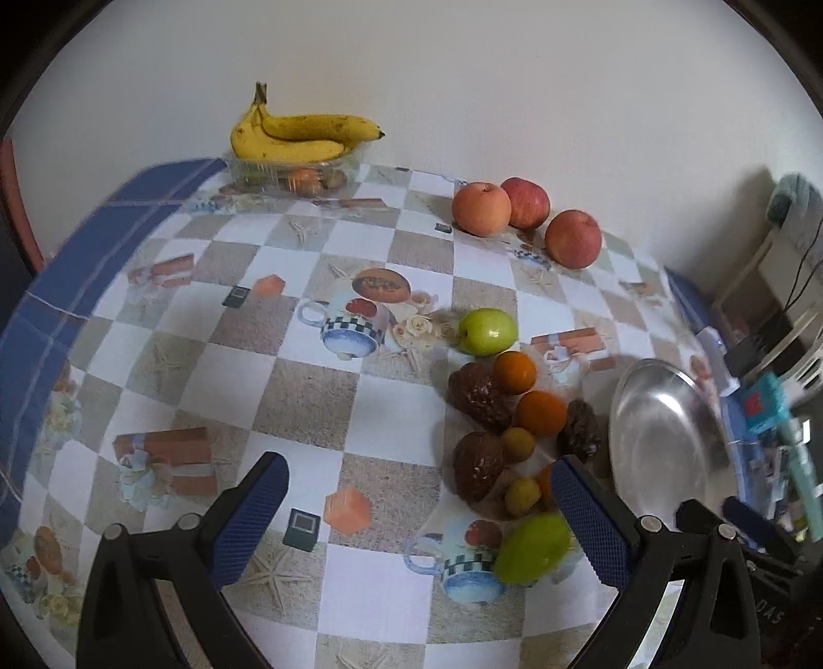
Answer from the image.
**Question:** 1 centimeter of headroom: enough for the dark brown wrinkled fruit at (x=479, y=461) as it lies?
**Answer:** no

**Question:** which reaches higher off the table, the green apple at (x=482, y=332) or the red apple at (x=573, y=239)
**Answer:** the red apple

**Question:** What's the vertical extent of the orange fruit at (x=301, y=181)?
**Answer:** about 4.0 centimeters

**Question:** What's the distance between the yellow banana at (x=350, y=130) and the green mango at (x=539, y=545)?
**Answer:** about 45.2 centimeters

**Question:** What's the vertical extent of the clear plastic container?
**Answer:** about 4.4 centimeters

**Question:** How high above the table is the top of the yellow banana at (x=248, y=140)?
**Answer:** about 8.8 centimeters

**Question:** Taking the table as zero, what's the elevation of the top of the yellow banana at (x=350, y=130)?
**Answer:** about 9.2 centimeters

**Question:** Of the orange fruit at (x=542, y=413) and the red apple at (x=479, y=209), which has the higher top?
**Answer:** the red apple

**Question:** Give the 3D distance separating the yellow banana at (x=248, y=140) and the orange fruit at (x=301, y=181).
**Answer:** about 10.6 centimeters

